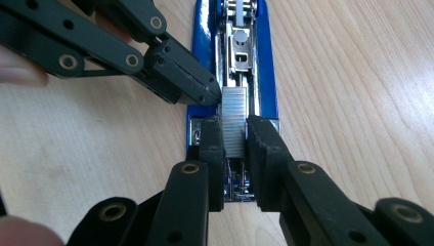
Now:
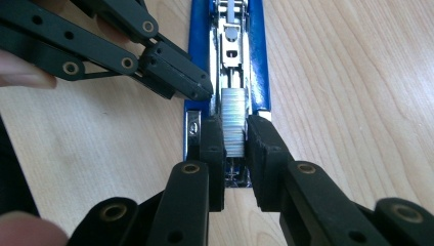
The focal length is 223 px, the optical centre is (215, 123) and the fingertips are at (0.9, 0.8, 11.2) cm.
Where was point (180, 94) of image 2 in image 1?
[186, 99]
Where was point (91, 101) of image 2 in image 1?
[83, 108]
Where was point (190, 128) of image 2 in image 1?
[195, 137]
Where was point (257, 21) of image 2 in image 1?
[263, 27]
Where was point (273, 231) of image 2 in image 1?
out of view
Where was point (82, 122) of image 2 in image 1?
[72, 130]
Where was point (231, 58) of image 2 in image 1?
[240, 63]
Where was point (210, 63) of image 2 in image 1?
[216, 68]
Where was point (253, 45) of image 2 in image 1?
[260, 51]
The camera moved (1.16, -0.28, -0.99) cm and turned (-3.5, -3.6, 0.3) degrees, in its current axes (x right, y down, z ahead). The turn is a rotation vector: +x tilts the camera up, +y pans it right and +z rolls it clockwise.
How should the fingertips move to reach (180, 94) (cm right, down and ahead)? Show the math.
Same point in image 1: (186, 99)
Lens distortion: small
Without the rotation = (186, 99) rotated by (3.5, 3.6, -0.3) degrees = (200, 85)
Parallax in x = 200 - 180 = 20 px
Pixels from centre = 200 - 215 = -15 px
Depth = (focal length · move right - pixels from centre · move ahead) / parallax = (223 · 1.16 - (-15) · (-0.99)) / 20 = (258.68 - 14.85) / 20 = 243.83 / 20 = 12.2 cm
Right of the camera = (x - centre x) · depth / focal length = (180 - 215) · 12.2 / 223 = -1.9 cm
Down from the camera = (y - centre y) · depth / focal length = (94 - 123) · 12.2 / 223 = -1.6 cm
Offset = (right, down, depth) - fingertips = (-1.9, -1.6, 12.2) - (0.9, 0.8, 11.2) = (-2.8, -2.4, 1.0) cm
Between the fingers? no
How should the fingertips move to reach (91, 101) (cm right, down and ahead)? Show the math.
Same point in image 1: (83, 108)
Lens distortion: small
Without the rotation = (83, 108) rotated by (3.5, 3.6, -0.3) degrees = (100, 96)
Parallax in x = 100 - 91 = 9 px, too small to triangulate
Depth ≈ 15.1 cm
Right of the camera = (x - centre x) · depth / focal length = (91 - 215) · 15.1 / 223 = -8.4 cm
Down from the camera = (y - centre y) · depth / focal length = (101 - 123) · 15.1 / 223 = -1.5 cm
Offset = (right, down, depth) - fingertips = (-8.4, -1.5, 15.1) - (0.9, 0.8, 11.2) = (-9.3, -2.3, 3.9) cm
Between the fingers? no
